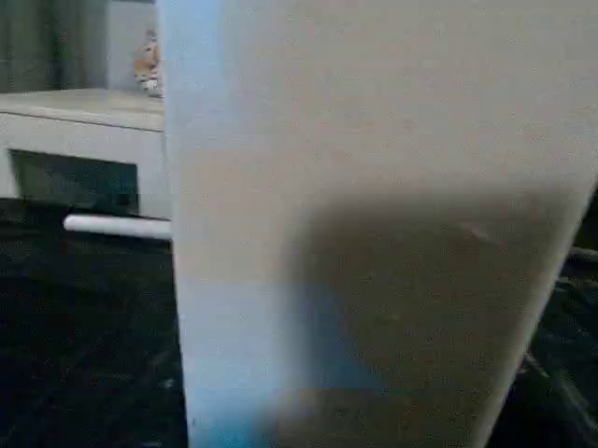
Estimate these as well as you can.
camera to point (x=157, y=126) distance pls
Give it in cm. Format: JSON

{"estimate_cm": 65.0}

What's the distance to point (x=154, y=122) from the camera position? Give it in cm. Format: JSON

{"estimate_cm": 64.7}

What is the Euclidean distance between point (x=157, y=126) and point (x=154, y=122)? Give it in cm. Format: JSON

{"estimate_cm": 0.8}

